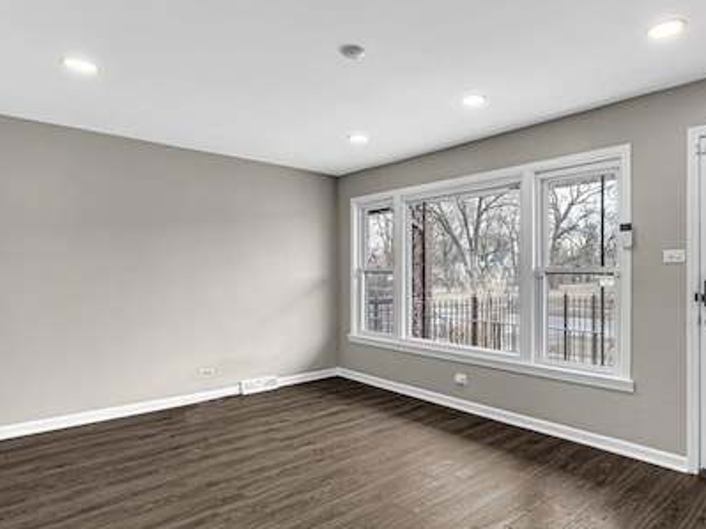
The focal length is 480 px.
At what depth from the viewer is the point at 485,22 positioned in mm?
2294

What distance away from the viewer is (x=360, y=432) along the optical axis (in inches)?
151

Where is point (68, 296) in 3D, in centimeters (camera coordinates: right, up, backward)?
(-233, -28, -439)

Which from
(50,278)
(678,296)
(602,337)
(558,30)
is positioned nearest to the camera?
(558,30)

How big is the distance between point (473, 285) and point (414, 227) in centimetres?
101

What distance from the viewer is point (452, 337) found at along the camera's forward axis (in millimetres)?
4753

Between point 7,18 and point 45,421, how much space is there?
308cm

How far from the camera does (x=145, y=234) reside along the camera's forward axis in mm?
4749

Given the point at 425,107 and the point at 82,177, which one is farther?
the point at 82,177

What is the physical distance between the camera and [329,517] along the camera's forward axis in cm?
253

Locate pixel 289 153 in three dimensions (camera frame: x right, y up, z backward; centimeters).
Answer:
(-60, 112, -500)

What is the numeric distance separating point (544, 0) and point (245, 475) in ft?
10.4

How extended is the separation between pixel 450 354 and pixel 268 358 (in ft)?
6.82

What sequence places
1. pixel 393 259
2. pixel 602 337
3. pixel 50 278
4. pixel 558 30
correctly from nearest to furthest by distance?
pixel 558 30 → pixel 602 337 → pixel 50 278 → pixel 393 259

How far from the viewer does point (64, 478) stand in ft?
10.7

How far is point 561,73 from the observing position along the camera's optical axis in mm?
2790

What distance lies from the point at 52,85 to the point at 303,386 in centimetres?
353

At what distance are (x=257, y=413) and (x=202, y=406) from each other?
2.09 ft

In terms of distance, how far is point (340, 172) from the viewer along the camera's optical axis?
582 centimetres

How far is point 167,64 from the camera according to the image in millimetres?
3019

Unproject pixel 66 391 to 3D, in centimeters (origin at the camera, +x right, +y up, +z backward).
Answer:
(-234, -107, -436)

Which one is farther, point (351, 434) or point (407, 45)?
point (351, 434)

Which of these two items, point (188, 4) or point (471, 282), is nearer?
point (188, 4)
